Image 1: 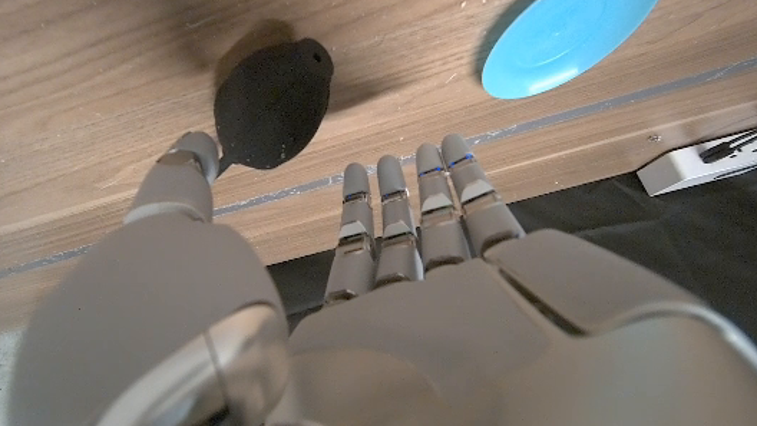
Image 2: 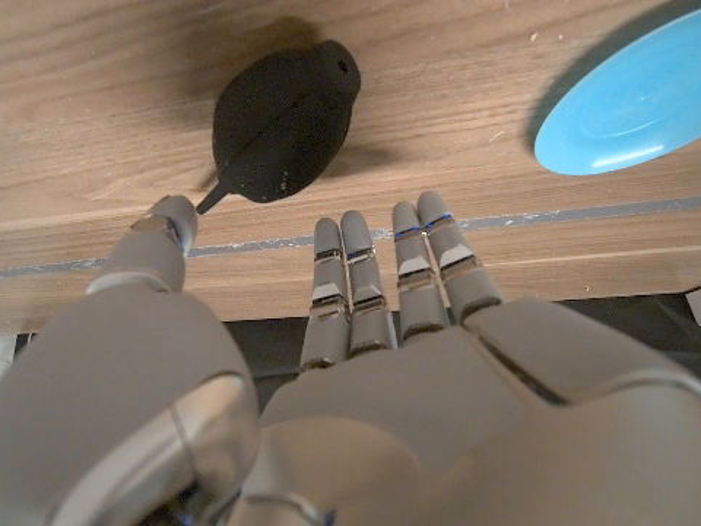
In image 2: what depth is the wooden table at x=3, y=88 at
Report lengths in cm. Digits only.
15.3

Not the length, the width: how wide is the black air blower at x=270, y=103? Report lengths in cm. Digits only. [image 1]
5.8

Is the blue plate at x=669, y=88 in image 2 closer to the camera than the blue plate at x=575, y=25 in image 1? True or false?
True

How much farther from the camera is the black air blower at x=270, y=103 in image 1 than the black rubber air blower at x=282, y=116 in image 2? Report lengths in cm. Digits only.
2.5

